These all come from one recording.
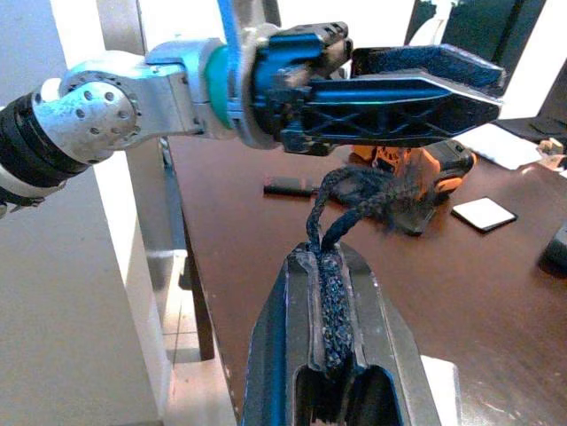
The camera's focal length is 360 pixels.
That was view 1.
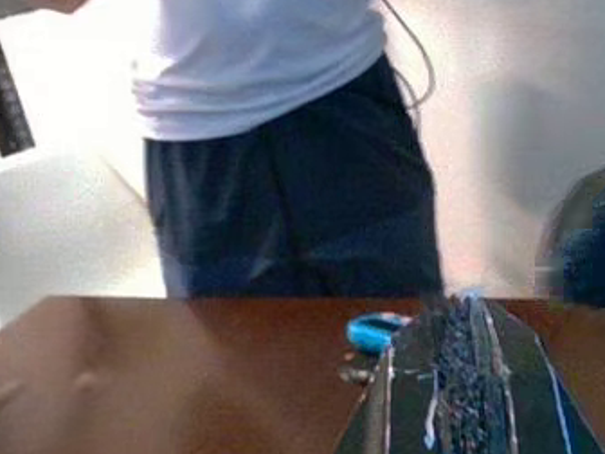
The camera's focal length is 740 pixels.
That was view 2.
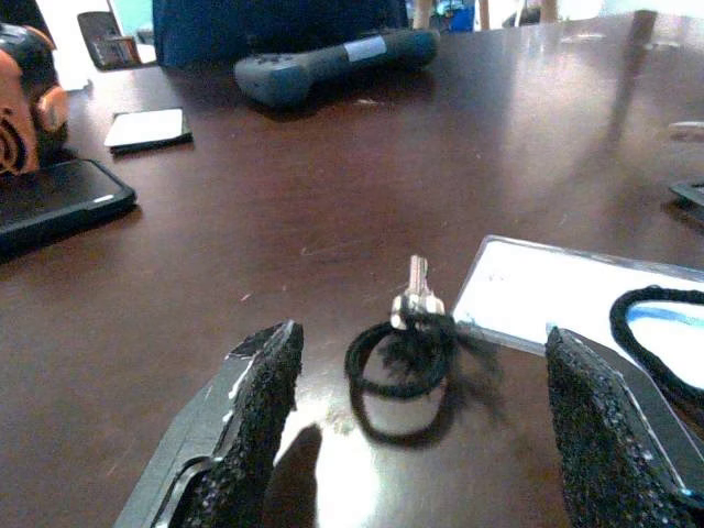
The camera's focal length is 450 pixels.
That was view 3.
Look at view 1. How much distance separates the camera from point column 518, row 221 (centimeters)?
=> Around 50 cm.
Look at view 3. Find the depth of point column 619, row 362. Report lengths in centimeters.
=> Estimated at 9 cm.
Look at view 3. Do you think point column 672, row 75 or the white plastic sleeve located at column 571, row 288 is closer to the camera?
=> Looks like the white plastic sleeve located at column 571, row 288.
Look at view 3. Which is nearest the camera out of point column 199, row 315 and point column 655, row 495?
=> Point column 655, row 495 is the nearer one.
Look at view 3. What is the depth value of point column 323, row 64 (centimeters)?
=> Close to 38 cm.
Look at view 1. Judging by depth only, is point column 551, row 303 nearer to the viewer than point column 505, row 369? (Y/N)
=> N
